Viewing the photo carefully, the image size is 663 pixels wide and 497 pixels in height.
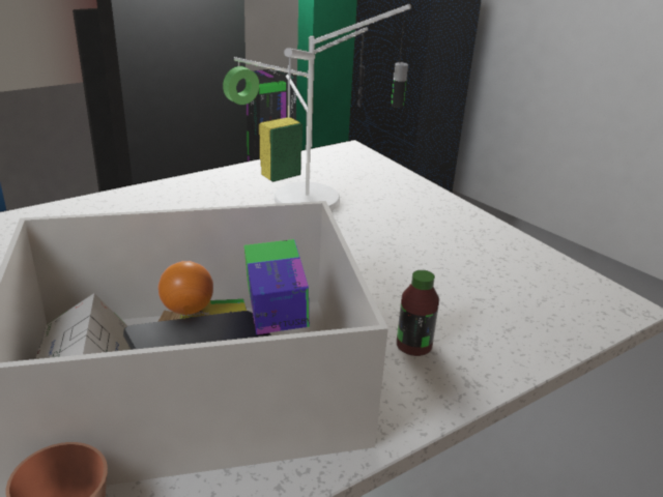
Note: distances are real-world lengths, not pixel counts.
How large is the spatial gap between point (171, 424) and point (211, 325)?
0.412 ft

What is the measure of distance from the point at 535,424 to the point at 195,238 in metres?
1.507

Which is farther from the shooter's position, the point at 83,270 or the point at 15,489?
the point at 83,270

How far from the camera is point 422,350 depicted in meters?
0.892

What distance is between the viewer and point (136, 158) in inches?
75.44

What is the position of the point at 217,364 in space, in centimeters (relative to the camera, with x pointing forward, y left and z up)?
(64.0, 11.2, -11.4)

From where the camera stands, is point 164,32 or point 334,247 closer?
point 334,247

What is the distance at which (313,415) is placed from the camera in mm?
703

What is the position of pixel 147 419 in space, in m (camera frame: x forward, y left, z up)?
(0.655, 0.185, -0.172)

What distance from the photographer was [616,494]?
1807 mm

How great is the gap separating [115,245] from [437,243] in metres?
0.566

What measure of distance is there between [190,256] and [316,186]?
1.557 feet

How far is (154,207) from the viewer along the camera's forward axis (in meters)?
1.247

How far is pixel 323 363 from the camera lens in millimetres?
669

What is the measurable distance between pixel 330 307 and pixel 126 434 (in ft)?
1.102

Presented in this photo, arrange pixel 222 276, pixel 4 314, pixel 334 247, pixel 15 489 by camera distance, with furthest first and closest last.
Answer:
pixel 222 276, pixel 334 247, pixel 4 314, pixel 15 489

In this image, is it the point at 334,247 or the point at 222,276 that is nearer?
the point at 334,247

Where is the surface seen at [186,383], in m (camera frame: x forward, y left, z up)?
(0.643, 0.142, -0.133)

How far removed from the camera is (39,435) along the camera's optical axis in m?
0.635

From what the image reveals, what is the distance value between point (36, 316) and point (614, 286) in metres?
0.882

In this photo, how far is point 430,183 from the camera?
1.403 metres

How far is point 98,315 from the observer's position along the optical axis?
79.1cm

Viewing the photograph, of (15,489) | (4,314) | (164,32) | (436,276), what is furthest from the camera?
(164,32)
